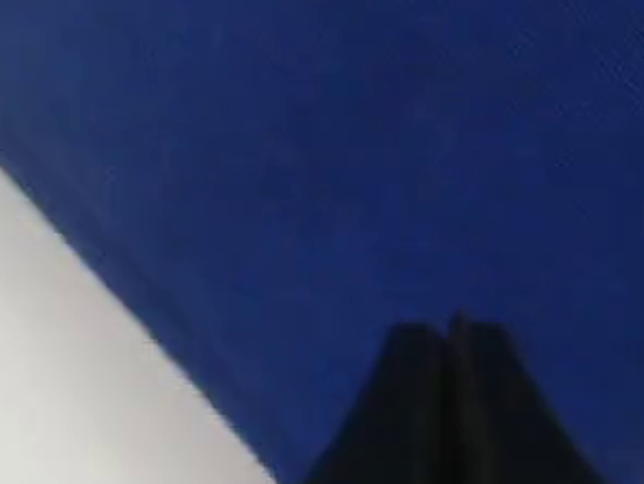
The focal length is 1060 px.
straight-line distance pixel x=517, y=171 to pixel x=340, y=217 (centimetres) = 3.1
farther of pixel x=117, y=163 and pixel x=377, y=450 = pixel x=117, y=163
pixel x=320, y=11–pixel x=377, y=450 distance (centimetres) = 9.9
